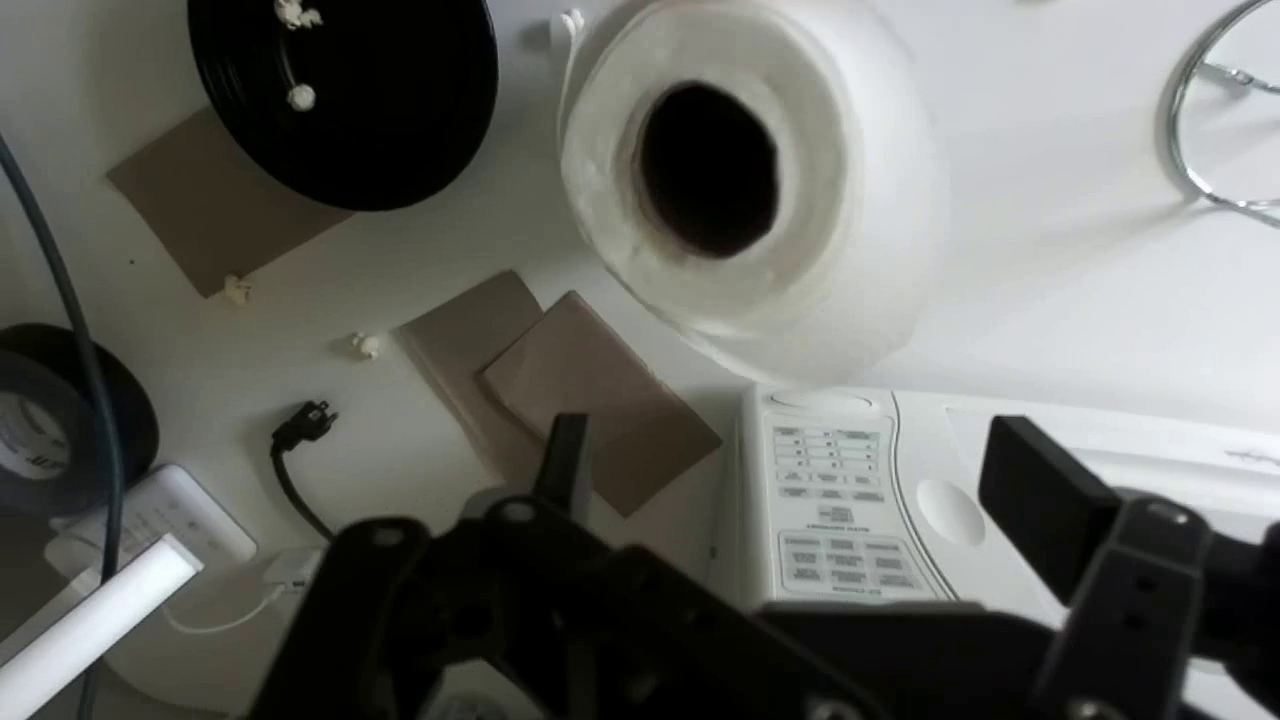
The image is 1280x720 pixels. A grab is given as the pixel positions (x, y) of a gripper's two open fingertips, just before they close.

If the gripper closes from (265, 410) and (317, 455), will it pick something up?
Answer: Yes

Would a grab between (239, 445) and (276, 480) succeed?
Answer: No

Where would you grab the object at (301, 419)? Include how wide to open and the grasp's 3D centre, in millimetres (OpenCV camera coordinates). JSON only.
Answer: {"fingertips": [[274, 413], [312, 448]], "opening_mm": 40, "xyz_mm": [-282, 55, 589]}

